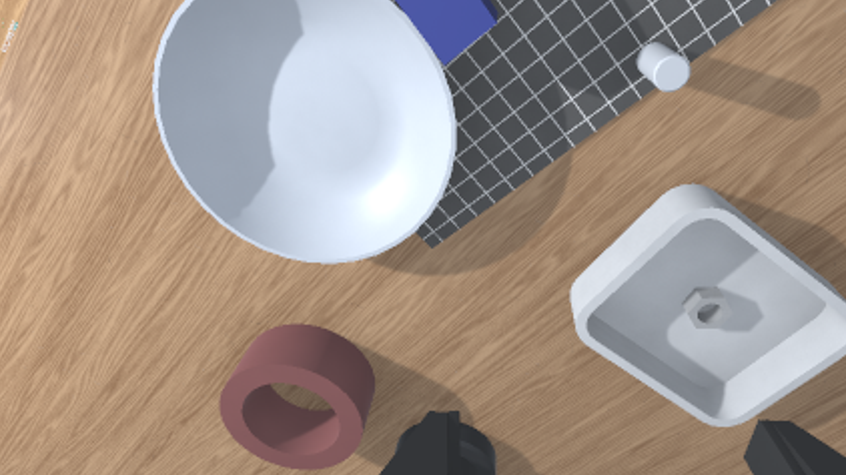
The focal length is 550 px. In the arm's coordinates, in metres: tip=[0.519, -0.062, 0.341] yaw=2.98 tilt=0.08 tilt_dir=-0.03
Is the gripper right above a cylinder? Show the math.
Cylinder: pixel (664, 67)
Going straight down, the gripper lands at: (540, 118)
Error right in the image ≈ 0.055 m
Error up in the image ≈ 0.041 m
Image right, in the arm's axes = (cos(yaw), sin(yaw)) = (cos(2.98), sin(2.98)) = (-0.987, 0.161)
Image up, in the arm's axes = (-sin(yaw), cos(yaw)) = (-0.161, -0.987)
Move = error right × image right + error up × image up = 0.055 × (-0.987, 0.161) + 0.041 × (-0.161, -0.987) = (-0.061, -0.032) m
Target = tip + move = (0.519, -0.062) + (-0.061, -0.032) = (0.458, -0.094) m
Length of the move = √((-0.061)² + (-0.032)²) = 0.069 m
Lined up (within 0.02 m)? 0.069 ≥ 0.02, so no
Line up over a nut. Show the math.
Nut: pixel (710, 315)
Going straight down, the gripper lands at: (540, 118)
Error right in the image ≈ 0.132 m
Error up in the image ≈ -0.131 m
Image right, in the arm's axes = (cos(yaw), sin(yaw)) = (cos(2.98), sin(2.98)) = (-0.987, 0.161)
Image up, in the arm's axes = (-sin(yaw), cos(yaw)) = (-0.161, -0.987)
Move = error right × image right + error up × image up = 0.132 × (-0.987, 0.161) + (-0.131) × (-0.161, -0.987) = (-0.109, 0.151) m
Target = tip + move = (0.519, -0.062) + (-0.109, 0.151) = (0.410, 0.089) m
Length of the move = √((-0.109)² + 0.151²) = 0.186 m
Lined up already (within 0.02 m)? 0.186 ≥ 0.02, so no
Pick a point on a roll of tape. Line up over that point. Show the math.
Roll of tape: pixel (293, 423)
Going straight down, the gripper lands at: (540, 118)
Error right in the image ≈ -0.180 m
Error up in the image ≈ -0.263 m
Image right, in the arm's axes = (cos(yaw), sin(yaw)) = (cos(2.98), sin(2.98)) = (-0.987, 0.161)
Image up, in the arm's axes = (-sin(yaw), cos(yaw)) = (-0.161, -0.987)
Move = error right × image right + error up × image up = -0.180 × (-0.987, 0.161) + (-0.263) × (-0.161, -0.987) = (0.220, 0.231) m
Target = tip + move = (0.519, -0.062) + (0.220, 0.231) = (0.739, 0.169) m
Length of the move = √(0.220² + 0.231²) = 0.319 m
Lined up already (within 0.02 m)? 0.319 ≥ 0.02, so no
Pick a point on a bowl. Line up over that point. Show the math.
Bowl: pixel (303, 111)
Going straight down, the gripper lands at: (540, 118)
Error right in the image ≈ -0.146 m
Error up in the image ≈ 0.000 m
Image right, in the arm's axes = (cos(yaw), sin(yaw)) = (cos(2.98), sin(2.98)) = (-0.987, 0.161)
Image up, in the arm's axes = (-sin(yaw), cos(yaw)) = (-0.161, -0.987)
Move = error right × image right + error up × image up = -0.146 × (-0.987, 0.161) + 0.000 × (-0.161, -0.987) = (0.144, -0.024) m
Target = tip + move = (0.519, -0.062) + (0.144, -0.024) = (0.663, -0.086) m
Length of the move = √(0.144² + (-0.024)²) = 0.146 m
Lined up already (within 0.02 m)? 0.146 ≥ 0.02, so no
